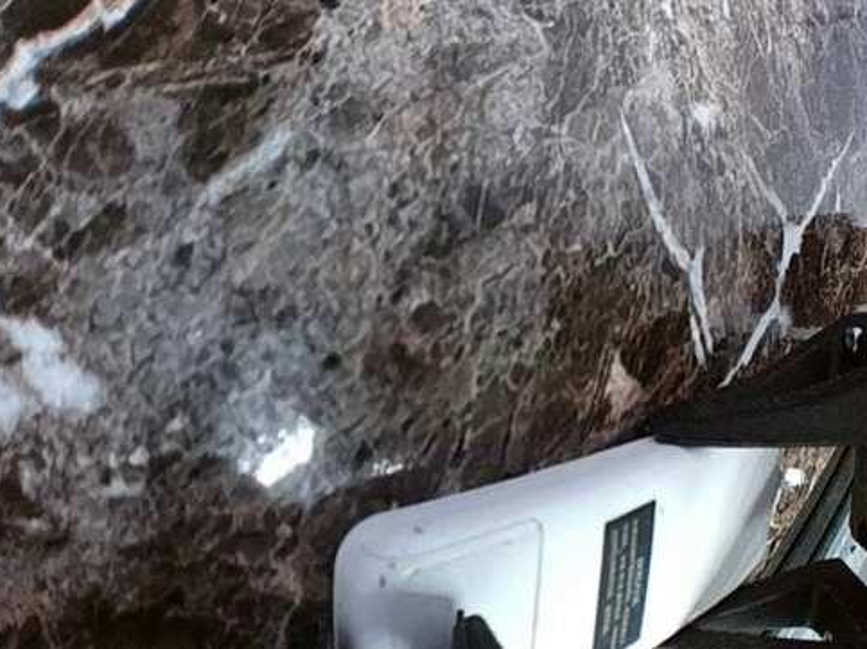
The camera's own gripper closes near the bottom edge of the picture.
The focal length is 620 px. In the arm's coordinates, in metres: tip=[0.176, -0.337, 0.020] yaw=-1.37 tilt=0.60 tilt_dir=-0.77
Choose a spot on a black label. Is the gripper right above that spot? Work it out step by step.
Black label: pixel (627, 558)
Going straight down, the gripper lands at: (392, 644)
Offset right in the image ≈ 0.053 m
Offset up in the image ≈ 0.003 m
Image right, in the arm's axes = (cos(yaw), sin(yaw)) = (cos(-1.37), sin(-1.37)) = (0.199, -0.980)
Image up, in the arm's axes = (-sin(yaw), cos(yaw)) = (0.980, 0.199)
Move = offset right × image right + offset up × image up = 0.053 × (0.199, -0.980) + 0.003 × (0.980, 0.199) = (0.013, -0.051) m
Goal = tip + move = (0.176, -0.337) + (0.013, -0.051) = (0.189, -0.388) m
Length of the move = √(0.013² + (-0.051)²) = 0.053 m
Lined up (within 0.02 m)? 0.053 ≥ 0.02, so no
